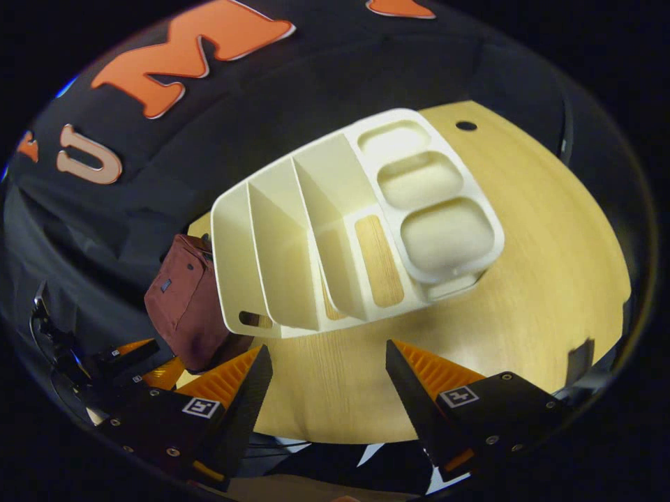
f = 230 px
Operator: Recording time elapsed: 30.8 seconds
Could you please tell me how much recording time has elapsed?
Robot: 30.8 seconds
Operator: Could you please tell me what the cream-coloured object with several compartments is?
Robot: A storage organiser
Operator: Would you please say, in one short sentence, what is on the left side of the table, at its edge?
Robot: It is a dark red fabric bag.
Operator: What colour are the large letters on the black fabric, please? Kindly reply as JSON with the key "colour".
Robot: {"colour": "orange"}
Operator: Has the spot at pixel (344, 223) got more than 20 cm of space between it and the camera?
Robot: Yep.
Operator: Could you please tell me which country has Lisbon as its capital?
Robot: Portugal
